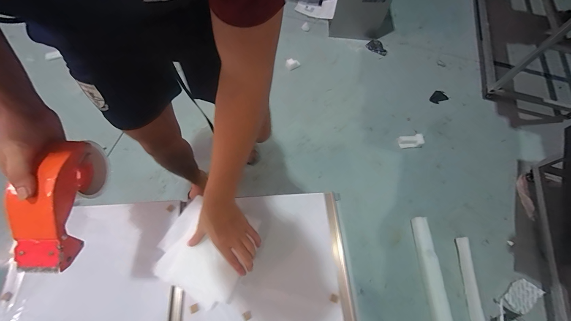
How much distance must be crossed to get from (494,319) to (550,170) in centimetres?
75.5

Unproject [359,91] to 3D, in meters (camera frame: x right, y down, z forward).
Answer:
(0.467, -0.437, 1.517)

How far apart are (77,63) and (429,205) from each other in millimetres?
1368

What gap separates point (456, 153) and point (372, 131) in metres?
0.480

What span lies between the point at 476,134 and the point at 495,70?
549 millimetres

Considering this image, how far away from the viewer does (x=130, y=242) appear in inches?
29.60

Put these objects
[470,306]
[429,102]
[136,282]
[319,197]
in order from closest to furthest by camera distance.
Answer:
1. [319,197]
2. [136,282]
3. [470,306]
4. [429,102]

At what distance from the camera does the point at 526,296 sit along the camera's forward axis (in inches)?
39.65

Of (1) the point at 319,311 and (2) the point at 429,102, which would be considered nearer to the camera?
(1) the point at 319,311

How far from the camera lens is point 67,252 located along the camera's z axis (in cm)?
31.8

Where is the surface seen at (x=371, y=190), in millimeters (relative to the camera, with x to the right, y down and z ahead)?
(439, 154, 1223)

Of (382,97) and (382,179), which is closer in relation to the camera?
(382,179)

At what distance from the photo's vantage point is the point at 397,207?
1176mm

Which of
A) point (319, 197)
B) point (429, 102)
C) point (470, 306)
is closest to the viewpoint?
point (319, 197)

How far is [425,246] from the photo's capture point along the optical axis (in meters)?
1.083

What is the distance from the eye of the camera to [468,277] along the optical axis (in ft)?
3.429

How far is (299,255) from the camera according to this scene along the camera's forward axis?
549 mm

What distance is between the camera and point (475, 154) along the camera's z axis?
1330 mm

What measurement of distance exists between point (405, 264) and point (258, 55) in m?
1.123

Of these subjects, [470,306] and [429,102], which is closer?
[470,306]

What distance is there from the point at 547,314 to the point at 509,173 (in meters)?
0.641

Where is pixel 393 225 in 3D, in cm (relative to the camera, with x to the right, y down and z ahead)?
(51.9, 31.2, 115.2)

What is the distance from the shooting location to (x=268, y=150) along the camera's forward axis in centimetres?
124.7
